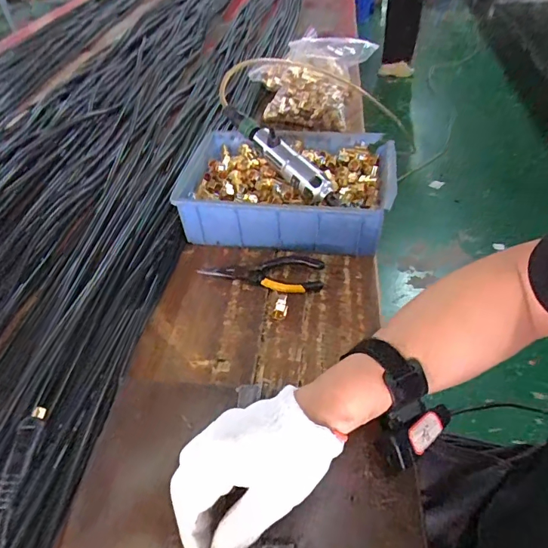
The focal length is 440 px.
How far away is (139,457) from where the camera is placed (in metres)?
0.411

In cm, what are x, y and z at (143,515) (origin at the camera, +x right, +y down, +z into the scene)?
(-11.1, 20.6, 37.1)

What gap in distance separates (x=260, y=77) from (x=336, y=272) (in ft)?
1.965

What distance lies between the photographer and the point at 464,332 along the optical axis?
380 mm

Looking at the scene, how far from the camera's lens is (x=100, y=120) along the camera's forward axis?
0.937m

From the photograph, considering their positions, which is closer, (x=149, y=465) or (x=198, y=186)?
(x=149, y=465)

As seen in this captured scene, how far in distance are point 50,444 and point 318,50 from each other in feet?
2.775

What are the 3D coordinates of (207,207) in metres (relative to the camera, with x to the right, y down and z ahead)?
(-0.089, -0.089, 0.578)

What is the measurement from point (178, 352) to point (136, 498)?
0.164m

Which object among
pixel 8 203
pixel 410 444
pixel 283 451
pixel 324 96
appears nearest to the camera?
pixel 283 451

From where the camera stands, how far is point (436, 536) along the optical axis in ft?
1.652

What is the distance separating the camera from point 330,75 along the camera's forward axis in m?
0.876

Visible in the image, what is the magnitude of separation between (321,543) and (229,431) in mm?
121

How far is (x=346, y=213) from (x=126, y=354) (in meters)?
0.322

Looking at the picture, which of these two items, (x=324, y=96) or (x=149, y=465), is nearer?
(x=149, y=465)

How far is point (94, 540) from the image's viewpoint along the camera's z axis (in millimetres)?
358

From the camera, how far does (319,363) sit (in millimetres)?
488

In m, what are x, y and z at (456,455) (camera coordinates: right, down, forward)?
(0.232, 0.231, 0.555)

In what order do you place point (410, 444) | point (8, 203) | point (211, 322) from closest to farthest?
point (410, 444) < point (211, 322) < point (8, 203)

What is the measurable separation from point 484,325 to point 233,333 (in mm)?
273

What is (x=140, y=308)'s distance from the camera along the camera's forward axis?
55.9cm

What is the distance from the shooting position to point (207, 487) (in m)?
0.321

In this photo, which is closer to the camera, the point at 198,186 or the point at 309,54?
the point at 198,186
